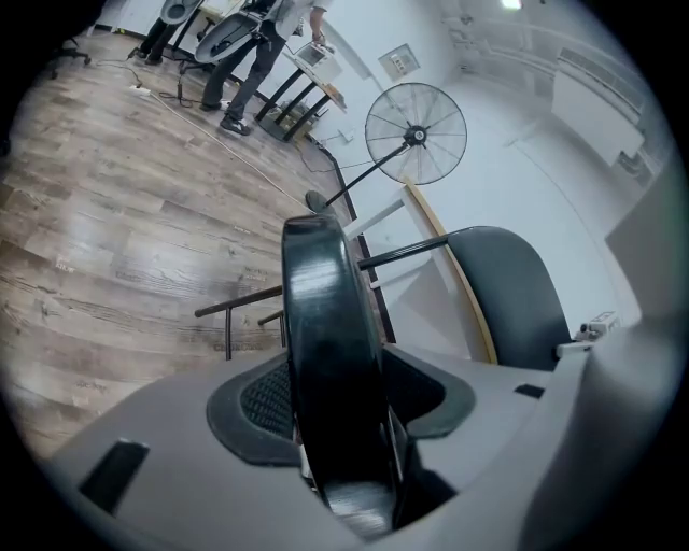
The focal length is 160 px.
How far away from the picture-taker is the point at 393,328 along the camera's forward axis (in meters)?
1.47

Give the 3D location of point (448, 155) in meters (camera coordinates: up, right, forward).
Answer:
(0.913, 0.835, 0.987)

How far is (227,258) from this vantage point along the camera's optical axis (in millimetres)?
644

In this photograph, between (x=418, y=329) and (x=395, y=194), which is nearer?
(x=395, y=194)

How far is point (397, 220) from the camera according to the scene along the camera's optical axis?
1.74 m

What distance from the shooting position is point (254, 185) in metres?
0.95

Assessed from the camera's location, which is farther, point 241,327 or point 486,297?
point 241,327

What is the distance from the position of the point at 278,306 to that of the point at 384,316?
1116mm

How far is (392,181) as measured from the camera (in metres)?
1.89

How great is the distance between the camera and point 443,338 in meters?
1.17

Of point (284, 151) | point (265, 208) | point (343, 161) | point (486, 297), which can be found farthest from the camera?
point (343, 161)

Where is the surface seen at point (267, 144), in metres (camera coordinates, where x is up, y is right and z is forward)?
(1.244, -0.735, 1.276)

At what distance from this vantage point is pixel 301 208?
1.29 m

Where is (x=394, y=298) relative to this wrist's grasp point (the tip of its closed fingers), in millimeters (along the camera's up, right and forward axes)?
(-216, 499, 1420)

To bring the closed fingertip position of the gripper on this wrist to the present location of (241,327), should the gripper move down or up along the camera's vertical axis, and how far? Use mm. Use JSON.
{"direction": "down", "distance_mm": 176}

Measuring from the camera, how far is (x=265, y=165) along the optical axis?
1126mm

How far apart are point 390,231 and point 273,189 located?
1253 mm

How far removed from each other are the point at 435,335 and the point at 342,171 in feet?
9.02

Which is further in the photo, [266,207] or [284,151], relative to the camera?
[284,151]

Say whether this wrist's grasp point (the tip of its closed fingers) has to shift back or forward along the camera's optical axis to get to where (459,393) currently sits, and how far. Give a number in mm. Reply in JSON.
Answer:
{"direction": "back", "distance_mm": 58}

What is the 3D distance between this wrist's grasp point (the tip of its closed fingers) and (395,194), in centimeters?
70.8

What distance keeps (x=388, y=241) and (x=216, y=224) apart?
1.56 meters

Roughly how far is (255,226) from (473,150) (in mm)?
2325

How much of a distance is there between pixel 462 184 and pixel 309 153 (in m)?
2.04

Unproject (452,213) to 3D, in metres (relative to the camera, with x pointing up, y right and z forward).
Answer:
(0.573, 1.097, 1.390)

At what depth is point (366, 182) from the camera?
85.06 inches

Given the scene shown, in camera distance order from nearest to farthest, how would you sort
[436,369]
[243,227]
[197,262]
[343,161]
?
[436,369]
[197,262]
[243,227]
[343,161]
